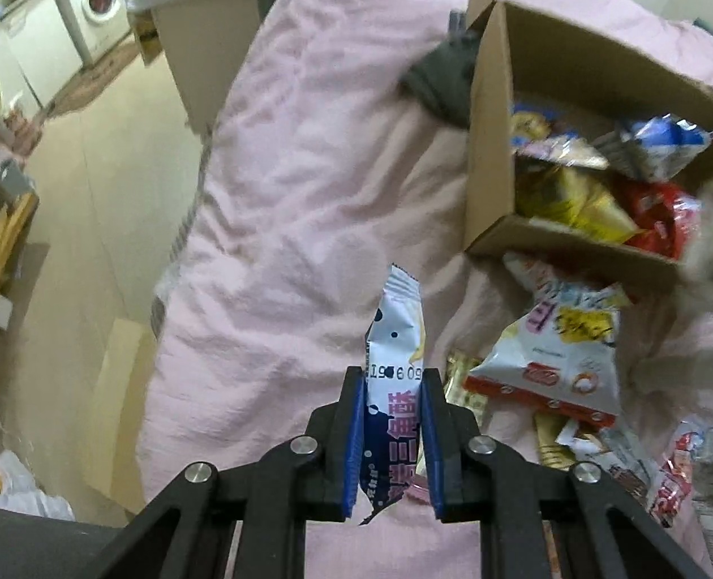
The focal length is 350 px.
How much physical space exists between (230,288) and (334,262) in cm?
7.0

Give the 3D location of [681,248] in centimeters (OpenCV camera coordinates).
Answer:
(26.9, -3.5, 19.5)

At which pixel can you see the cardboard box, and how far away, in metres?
(493, 114), 0.194 metres

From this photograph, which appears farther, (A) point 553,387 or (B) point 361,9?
(B) point 361,9

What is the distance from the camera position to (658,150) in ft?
0.58

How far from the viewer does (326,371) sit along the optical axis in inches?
8.01

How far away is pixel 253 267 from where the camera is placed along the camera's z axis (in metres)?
0.22

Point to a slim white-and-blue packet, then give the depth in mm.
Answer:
[394, 357], 111 mm

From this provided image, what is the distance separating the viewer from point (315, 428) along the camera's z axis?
0.09 m

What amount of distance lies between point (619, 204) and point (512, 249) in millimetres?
157

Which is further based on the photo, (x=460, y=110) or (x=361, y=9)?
(x=361, y=9)

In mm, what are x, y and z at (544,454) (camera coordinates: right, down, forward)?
(111, 101, 172)

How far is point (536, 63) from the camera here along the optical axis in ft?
0.73

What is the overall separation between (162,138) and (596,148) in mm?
1285

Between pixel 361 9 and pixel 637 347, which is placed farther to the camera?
pixel 361 9

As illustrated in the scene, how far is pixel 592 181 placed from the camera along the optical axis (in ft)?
0.66

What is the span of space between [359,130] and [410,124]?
4.8 centimetres

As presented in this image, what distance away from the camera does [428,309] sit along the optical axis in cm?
21.7

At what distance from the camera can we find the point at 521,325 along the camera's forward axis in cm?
17.3
